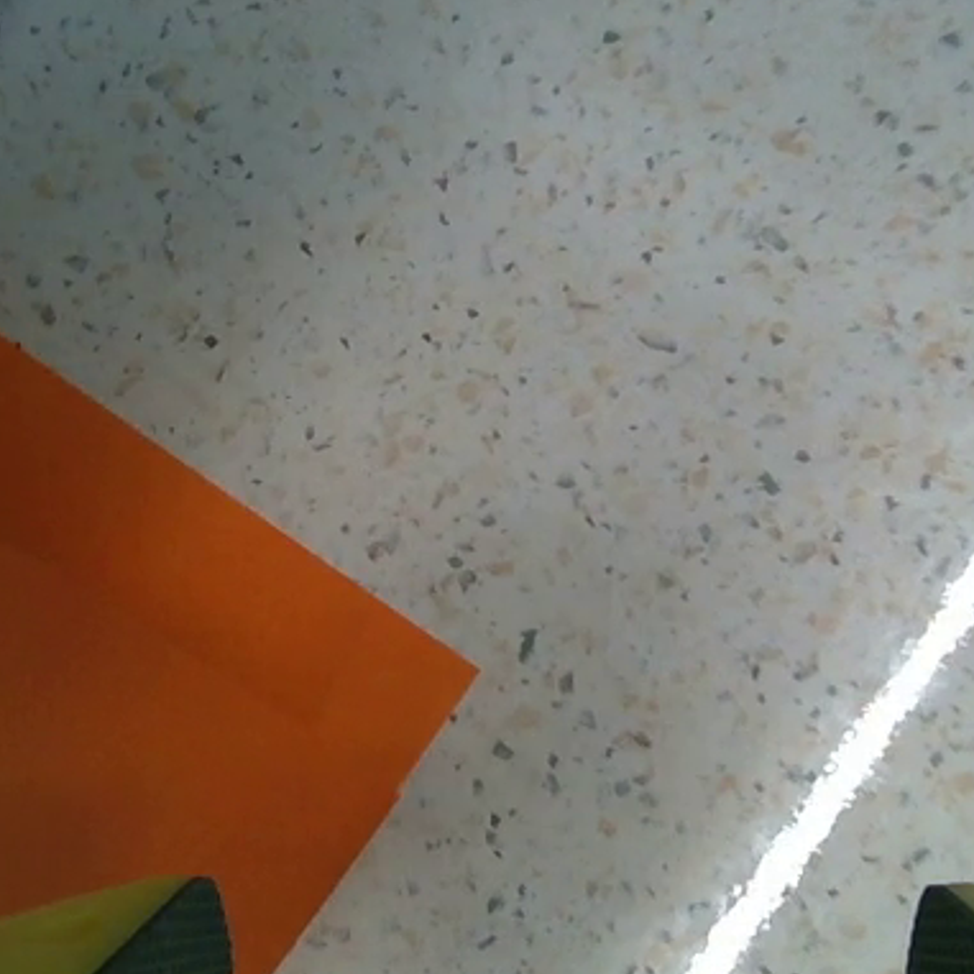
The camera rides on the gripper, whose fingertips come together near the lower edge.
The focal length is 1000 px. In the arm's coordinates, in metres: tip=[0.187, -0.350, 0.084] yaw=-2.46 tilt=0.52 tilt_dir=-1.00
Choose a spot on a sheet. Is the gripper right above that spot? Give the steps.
Sheet: pixel (19, 648)
Where the gripper would land: (539, 792)
Error right in the image ≈ -0.085 m
Error up in the image ≈ 0.024 m
Image right, in the arm's axes = (cos(yaw), sin(yaw)) = (cos(-2.46), sin(-2.46)) = (-0.777, -0.630)
Image up, in the arm's axes = (-sin(yaw), cos(yaw)) = (0.630, -0.777)
Move = error right × image right + error up × image up = -0.085 × (-0.777, -0.630) + 0.024 × (0.630, -0.777) = (0.081, 0.035) m
Goal = tip + move = (0.187, -0.350) + (0.081, 0.035) = (0.268, -0.315) m
Distance to move = √(0.081² + 0.035²) = 0.088 m
Lined up (within 0.02 m)? 0.088 ≥ 0.02, so no
